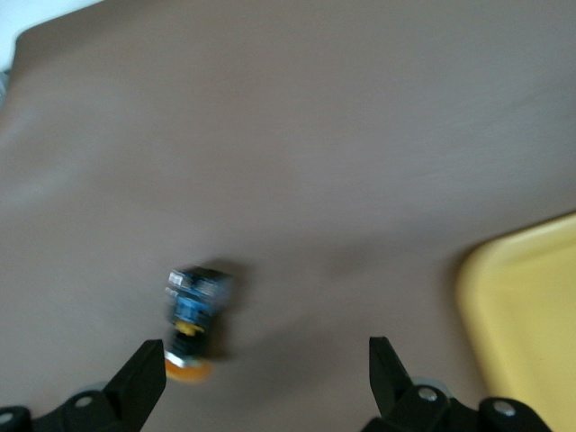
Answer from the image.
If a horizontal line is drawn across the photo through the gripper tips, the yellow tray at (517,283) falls above it.
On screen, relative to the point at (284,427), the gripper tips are higher.
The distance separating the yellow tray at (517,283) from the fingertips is 19.1 cm.
